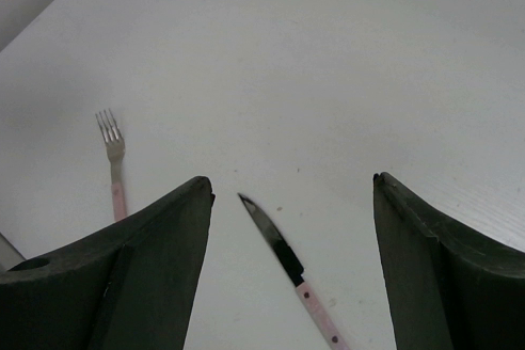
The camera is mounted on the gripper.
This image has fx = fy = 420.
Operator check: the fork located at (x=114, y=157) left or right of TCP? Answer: Left.
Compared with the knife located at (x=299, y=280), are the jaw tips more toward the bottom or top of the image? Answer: Top.
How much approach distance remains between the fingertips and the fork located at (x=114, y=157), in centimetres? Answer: Approximately 22.3 centimetres.
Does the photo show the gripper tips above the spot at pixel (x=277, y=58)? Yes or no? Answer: No.
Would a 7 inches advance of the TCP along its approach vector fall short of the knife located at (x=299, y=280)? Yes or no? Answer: No.
